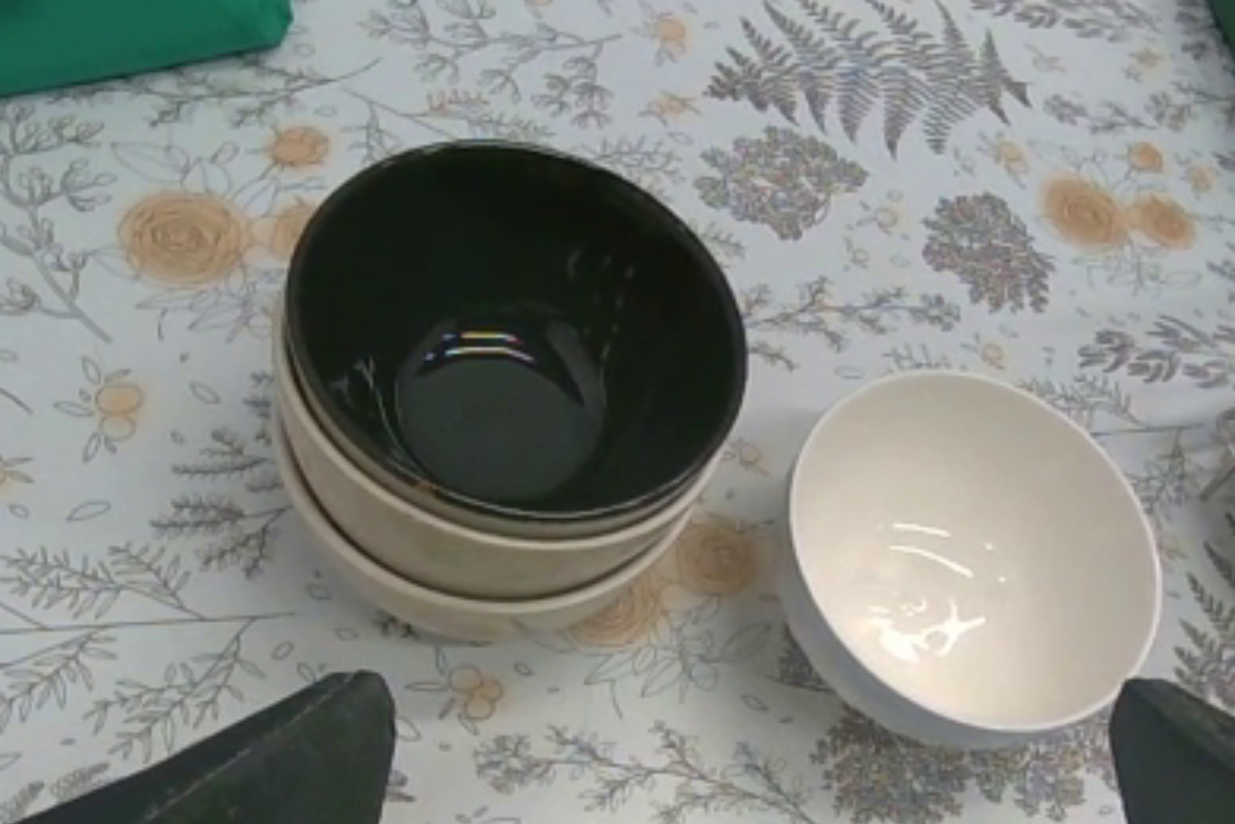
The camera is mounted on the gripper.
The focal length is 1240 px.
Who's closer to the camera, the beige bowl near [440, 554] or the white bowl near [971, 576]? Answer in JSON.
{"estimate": "beige bowl"}

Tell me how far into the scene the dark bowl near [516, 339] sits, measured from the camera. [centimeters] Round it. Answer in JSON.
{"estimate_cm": 34}

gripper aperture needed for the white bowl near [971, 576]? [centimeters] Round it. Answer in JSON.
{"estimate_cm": 11}

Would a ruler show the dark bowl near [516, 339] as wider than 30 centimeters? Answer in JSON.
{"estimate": false}

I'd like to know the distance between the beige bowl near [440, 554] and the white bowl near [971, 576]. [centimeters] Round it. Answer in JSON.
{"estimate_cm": 18}

